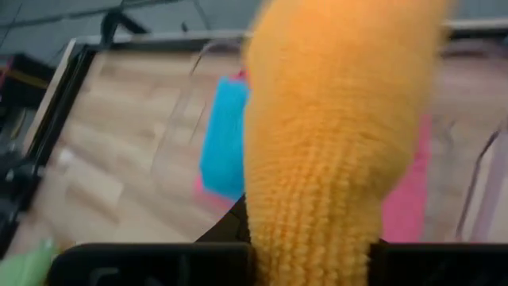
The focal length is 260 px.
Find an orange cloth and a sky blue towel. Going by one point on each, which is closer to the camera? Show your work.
Orange cloth: at (341, 56), depth ≈ 6.5 cm
Sky blue towel: at (221, 164), depth ≈ 22.4 cm
Compare the depths: 6.5 < 22.4
Answer: orange cloth
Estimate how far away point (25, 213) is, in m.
0.580
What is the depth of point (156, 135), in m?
0.440
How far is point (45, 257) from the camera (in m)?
0.435
